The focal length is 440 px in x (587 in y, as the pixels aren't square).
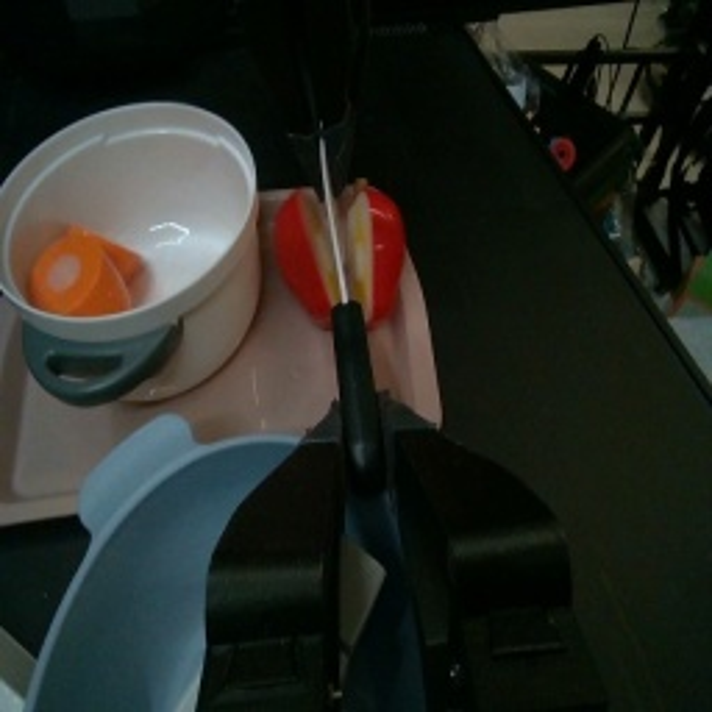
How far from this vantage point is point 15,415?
0.203 metres

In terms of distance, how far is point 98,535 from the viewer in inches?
4.97

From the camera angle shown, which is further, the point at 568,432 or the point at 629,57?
the point at 629,57

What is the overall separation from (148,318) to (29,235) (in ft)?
0.285

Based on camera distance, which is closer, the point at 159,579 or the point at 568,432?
the point at 159,579

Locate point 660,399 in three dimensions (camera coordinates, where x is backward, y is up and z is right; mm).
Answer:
(-230, -16, 161)

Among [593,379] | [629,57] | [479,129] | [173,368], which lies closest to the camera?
[173,368]

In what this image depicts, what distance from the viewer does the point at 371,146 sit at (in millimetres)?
315

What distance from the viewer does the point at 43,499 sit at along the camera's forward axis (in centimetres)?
18.5

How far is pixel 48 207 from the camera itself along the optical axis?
21.2 cm

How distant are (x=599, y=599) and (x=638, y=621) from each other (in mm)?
16

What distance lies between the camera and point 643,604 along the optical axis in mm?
182

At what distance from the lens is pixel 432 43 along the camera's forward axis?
38.8 centimetres

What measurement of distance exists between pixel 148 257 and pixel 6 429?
0.312 feet

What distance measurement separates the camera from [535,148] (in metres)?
0.325

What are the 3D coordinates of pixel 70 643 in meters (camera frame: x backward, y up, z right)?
(-0.120, -0.060, -0.080)

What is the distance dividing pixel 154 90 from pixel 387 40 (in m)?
0.200
